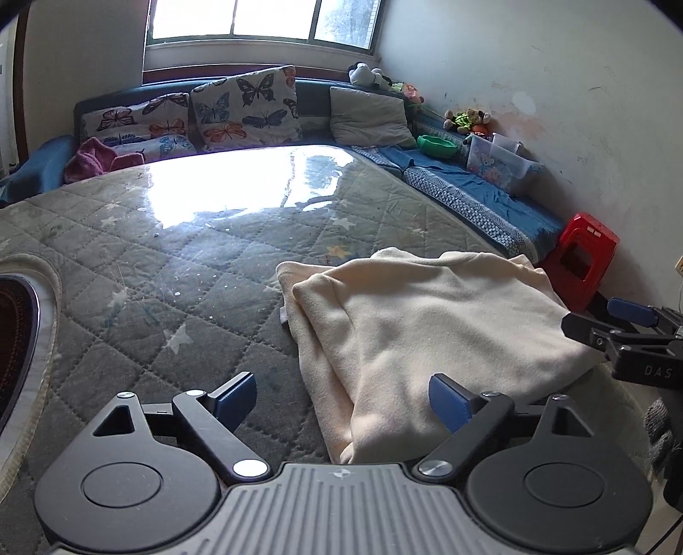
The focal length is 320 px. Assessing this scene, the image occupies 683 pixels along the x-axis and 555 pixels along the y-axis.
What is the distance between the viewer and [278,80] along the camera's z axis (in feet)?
4.680

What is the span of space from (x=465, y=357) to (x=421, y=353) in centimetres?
2.9

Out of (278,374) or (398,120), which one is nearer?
(278,374)

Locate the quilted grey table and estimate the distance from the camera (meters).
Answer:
[149,273], 0.228 meters

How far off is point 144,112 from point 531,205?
2131 mm

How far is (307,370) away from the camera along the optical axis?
0.183 meters

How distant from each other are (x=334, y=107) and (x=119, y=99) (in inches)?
51.12

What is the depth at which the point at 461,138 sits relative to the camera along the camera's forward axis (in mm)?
1762

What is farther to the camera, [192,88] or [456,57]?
[456,57]

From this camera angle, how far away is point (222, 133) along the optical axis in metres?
1.398

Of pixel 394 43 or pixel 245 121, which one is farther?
pixel 394 43

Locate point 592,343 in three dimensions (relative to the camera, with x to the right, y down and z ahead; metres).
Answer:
(0.170, 0.029, 0.166)

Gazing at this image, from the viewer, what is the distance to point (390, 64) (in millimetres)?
2225

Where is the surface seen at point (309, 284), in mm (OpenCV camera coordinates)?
(-23, -11, 212)

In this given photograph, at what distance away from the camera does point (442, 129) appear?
1.884 m

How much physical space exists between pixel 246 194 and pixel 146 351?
23.9 centimetres

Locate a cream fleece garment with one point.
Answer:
[431,333]

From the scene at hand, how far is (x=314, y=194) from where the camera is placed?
38.2 centimetres

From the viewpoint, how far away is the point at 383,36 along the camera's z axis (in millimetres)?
2143

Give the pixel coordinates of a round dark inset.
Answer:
[16,337]
